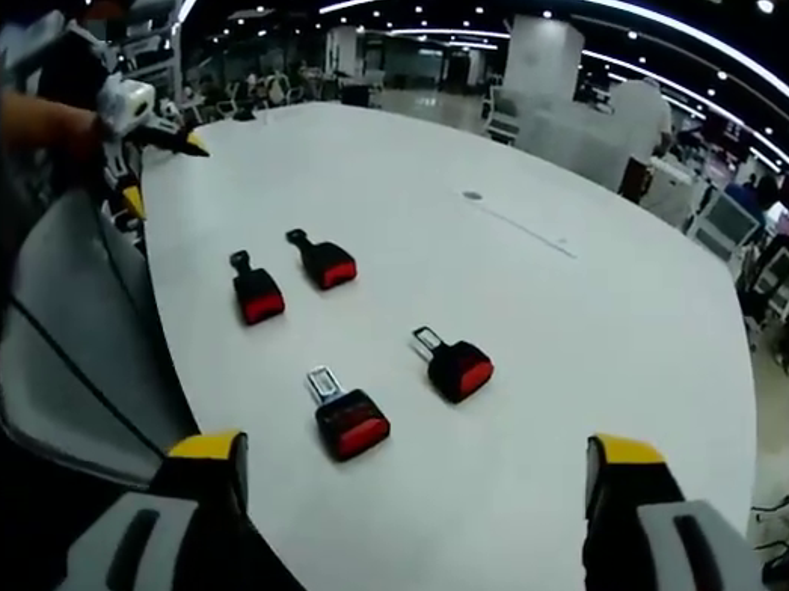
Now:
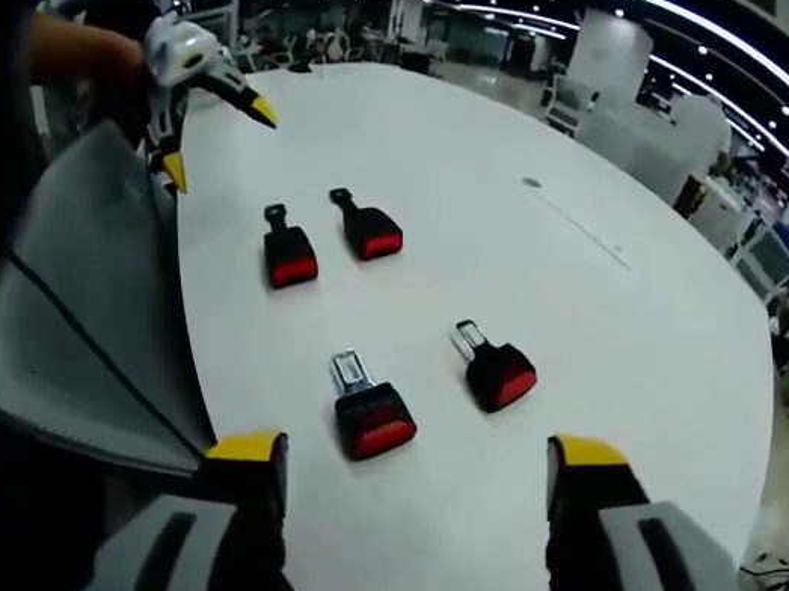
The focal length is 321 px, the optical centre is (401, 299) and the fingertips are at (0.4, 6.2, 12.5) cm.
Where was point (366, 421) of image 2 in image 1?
[344, 425]
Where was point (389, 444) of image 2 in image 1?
[368, 442]
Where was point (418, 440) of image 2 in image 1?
[393, 436]
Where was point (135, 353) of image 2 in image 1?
[125, 388]
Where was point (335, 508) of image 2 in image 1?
[329, 506]
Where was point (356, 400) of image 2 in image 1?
[333, 408]
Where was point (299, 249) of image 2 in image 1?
[265, 288]
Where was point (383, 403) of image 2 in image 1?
[357, 407]
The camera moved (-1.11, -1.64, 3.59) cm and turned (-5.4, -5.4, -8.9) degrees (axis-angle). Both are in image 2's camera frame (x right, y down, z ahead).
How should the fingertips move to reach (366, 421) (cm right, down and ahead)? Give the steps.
Same point in image 1: (344, 425)
Lens distortion: small
Without the rotation = (344, 425) rotated by (5.4, 5.4, 8.9) degrees = (360, 382)
Parallax in y = 382 − 421 = -39 px
Pixels from centre = 382 − 299 = 83 px
Depth = (focal length × move down − pixels from centre × move ahead) / parallax = (321 × (-1.64) − 83 × 3.59) / (-39) = (-526.44 − 297.97) / (-39) = -824.41 / (-39) = 21.1 cm
Right of the camera ≈ -2.4 cm
Down from the camera ≈ 8.5 cm
Offset = (right, down, depth) − fingertips = (-2.4, 8.5, 21.1) − (0.4, 6.2, 12.5) = (-2.8, 2.3, 8.6) cm
Would the fingertips close on that exact spot? no
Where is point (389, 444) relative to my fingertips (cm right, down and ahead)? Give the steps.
Same point in image 1: (368, 442)
Lens distortion: small
Without the rotation = (368, 442) rotated by (5.4, 5.4, 8.9) degrees = (380, 402)
Parallax in y = 402 − 444 = -42 px
Pixels from centre = 402 − 299 = 103 px
Depth = (focal length × move down − pixels from centre × move ahead) / parallax = (321 × (-1.64) − 103 × 3.59) / (-42) = (-526.44 − 369.77) / (-42) = -896.21 / (-42) = 21.3 cm
Right of the camera ≈ -0.8 cm
Down from the camera ≈ 10.3 cm
Offset = (right, down, depth) − fingertips = (-0.8, 10.3, 21.3) − (0.4, 6.2, 12.5) = (-1.2, 4.1, 8.8) cm
Would the fingertips close on that exact spot? no
